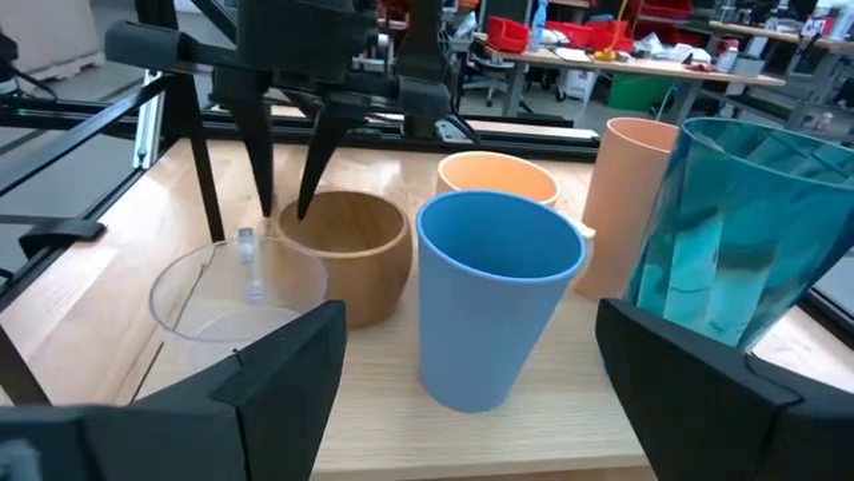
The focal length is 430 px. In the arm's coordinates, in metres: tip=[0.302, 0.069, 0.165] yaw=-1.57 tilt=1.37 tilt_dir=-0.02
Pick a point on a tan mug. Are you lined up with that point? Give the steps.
Tan mug: pixel (475, 169)
Going straight down, the gripper lands: below the picture
Offset right in the picture ≈ 0.029 m
Offset up in the picture ≈ 0.232 m
Picture right, in the arm's axes = (cos(yaw), sin(yaw)) = (cos(-1.57), sin(-1.57)) = (0.001, -1.000)
Picture up, in the arm's axes = (-sin(yaw), cos(yaw)) = (1.000, 0.001)
Move = offset right · picture right + offset up · picture up = 0.029 · (0.001, -1.000) + 0.232 · (1.000, 0.001) = (0.232, -0.029) m
New position = tip + move = (0.302, 0.069) + (0.232, -0.029) = (0.534, 0.040) m
Length of the move = √(0.232² + (-0.029)²) = 0.234 m
Lined up (within 0.02 m)? 0.234 ≥ 0.02, so no
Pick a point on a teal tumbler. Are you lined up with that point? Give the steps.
Teal tumbler: pixel (751, 227)
Going straight down, the gripper lands: below the picture
Offset right in the picture ≈ 0.129 m
Offset up in the picture ≈ 0.077 m
Picture right, in the arm's axes = (cos(yaw), sin(yaw)) = (cos(-1.57), sin(-1.57)) = (0.001, -1.000)
Picture up, in the arm's axes = (-sin(yaw), cos(yaw)) = (1.000, 0.001)
Move = offset right · picture right + offset up · picture up = 0.129 · (0.001, -1.000) + 0.077 · (1.000, 0.001) = (0.077, -0.129) m
New position = tip + move = (0.302, 0.069) + (0.077, -0.129) = (0.379, -0.060) m
Length of the move = √(0.077² + (-0.129)²) = 0.150 m
Lined up (within 0.02 m)? 0.150 ≥ 0.02, so no
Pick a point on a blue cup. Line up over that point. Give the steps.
Blue cup: pixel (499, 245)
Going straight down, the gripper lands: below the picture
Offset right in the picture ≈ 0.034 m
Offset up in the picture ≈ 0.130 m
Picture right, in the arm's axes = (cos(yaw), sin(yaw)) = (cos(-1.57), sin(-1.57)) = (0.001, -1.000)
Picture up, in the arm's axes = (-sin(yaw), cos(yaw)) = (1.000, 0.001)
Move = offset right · picture right + offset up · picture up = 0.034 · (0.001, -1.000) + 0.130 · (1.000, 0.001) = (0.130, -0.034) m
New position = tip + move = (0.302, 0.069) + (0.130, -0.034) = (0.432, 0.035) m
Length of the move = √(0.130² + (-0.034)²) = 0.134 m
Already lined up (within 0.02 m)? 0.134 ≥ 0.02, so no
